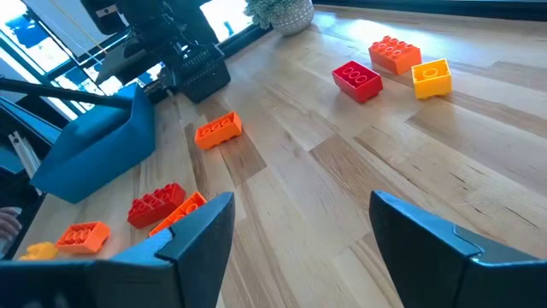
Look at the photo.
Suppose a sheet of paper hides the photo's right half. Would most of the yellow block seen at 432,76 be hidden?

yes

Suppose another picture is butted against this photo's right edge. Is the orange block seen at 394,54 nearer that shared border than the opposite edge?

yes

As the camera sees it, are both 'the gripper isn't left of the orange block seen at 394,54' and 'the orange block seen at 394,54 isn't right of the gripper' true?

no

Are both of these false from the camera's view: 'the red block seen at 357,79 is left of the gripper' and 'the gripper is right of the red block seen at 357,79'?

yes

